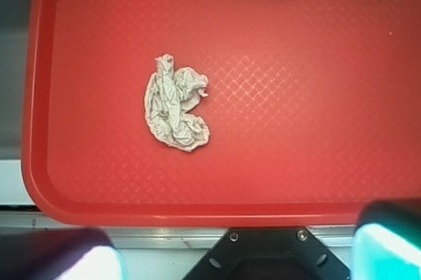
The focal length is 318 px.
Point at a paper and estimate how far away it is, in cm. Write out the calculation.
Position in the image: (177, 103)
Edges: (176, 70), (177, 147)
Apparent span = √((177 − 176)² + (147 − 70)²) = 77 px
True span ≈ 7.3 cm
Depth = focal length × true span / apparent span = 318 × 7.3 / 77 = 30.1 cm
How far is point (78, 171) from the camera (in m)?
0.293
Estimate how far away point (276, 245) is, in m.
0.269
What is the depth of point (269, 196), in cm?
29.4
